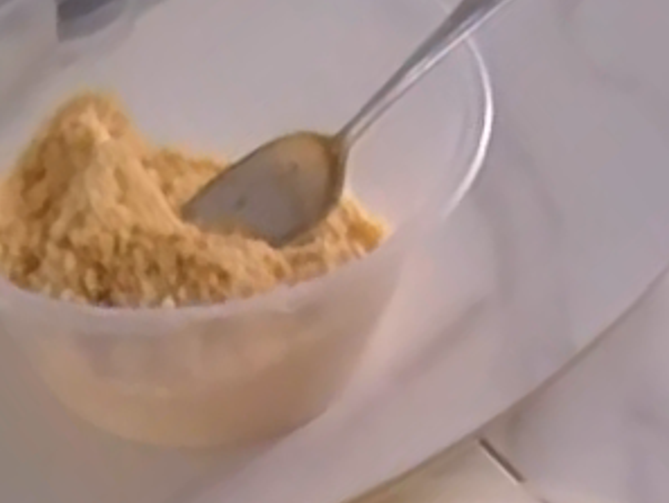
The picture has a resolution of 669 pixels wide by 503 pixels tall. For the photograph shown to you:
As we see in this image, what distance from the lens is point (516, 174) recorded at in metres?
0.486

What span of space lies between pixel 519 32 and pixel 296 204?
0.159m

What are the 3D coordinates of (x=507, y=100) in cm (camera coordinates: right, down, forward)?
(6.7, -5.8, 51.6)

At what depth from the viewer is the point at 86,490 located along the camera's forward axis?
399 mm

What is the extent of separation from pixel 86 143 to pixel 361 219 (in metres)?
0.093

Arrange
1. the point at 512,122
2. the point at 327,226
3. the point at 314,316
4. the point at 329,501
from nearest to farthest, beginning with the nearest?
the point at 314,316
the point at 329,501
the point at 327,226
the point at 512,122

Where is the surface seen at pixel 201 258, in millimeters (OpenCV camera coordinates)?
(-38, 2, 385)

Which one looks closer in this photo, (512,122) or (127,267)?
(127,267)

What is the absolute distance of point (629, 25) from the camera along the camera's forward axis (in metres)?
0.540

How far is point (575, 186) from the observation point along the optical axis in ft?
1.577

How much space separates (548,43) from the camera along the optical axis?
54.4 centimetres

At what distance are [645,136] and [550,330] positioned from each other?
10.3 centimetres

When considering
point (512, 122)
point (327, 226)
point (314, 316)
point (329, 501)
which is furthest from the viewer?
point (512, 122)

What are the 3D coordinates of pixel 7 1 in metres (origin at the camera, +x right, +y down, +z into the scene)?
(-0.112, -0.085, 0.453)

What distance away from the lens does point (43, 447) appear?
1.336 feet

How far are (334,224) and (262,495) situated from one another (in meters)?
0.096

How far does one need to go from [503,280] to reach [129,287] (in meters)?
0.132

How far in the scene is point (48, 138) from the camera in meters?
0.434

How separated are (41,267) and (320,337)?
87 mm

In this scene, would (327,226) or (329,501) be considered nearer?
(329,501)

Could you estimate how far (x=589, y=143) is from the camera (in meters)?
0.500

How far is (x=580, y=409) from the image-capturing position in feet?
1.484

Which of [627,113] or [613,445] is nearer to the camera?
[613,445]
